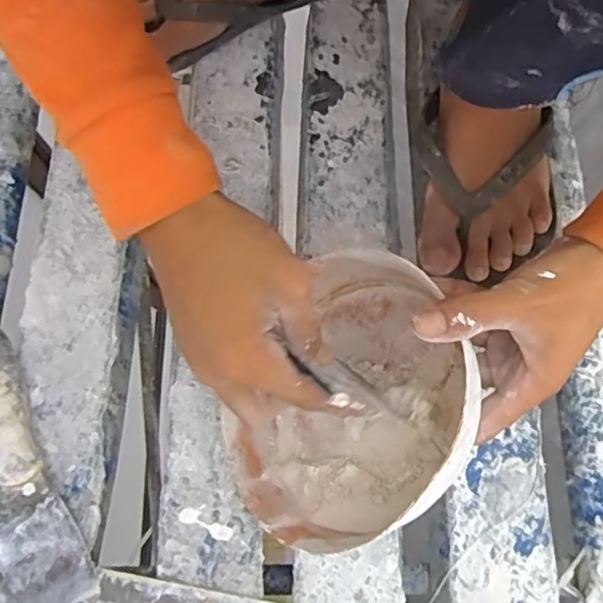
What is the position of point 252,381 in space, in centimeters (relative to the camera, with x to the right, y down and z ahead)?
(-2.3, 3.8, 29.2)

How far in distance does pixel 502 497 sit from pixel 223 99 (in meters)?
0.386

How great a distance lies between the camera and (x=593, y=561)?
401 millimetres

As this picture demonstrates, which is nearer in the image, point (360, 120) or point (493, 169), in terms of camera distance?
point (493, 169)

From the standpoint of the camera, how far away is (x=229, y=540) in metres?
0.411

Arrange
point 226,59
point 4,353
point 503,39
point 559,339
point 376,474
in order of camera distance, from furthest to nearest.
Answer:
point 226,59 → point 4,353 → point 376,474 → point 559,339 → point 503,39

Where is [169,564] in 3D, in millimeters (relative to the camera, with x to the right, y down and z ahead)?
(-85, 171, 408)

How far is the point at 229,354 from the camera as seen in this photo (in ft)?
0.930

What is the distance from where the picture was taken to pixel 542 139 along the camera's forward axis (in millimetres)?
441

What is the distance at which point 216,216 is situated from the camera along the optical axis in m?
0.298

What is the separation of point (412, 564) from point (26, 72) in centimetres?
39.0

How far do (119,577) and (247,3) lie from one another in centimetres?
44.1

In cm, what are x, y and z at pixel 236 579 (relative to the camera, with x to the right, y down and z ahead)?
(-4.2, 17.9, 40.3)

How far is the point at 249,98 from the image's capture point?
0.518m

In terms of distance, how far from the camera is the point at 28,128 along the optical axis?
522 millimetres

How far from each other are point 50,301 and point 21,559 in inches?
6.89

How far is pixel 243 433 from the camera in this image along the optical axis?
1.350ft

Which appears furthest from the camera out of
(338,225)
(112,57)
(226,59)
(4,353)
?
(226,59)

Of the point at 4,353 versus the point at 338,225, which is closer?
the point at 4,353

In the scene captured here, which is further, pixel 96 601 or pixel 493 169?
pixel 493 169

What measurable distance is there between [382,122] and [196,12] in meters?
0.178

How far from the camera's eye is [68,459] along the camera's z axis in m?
0.431

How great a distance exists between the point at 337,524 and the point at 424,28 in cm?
42.8
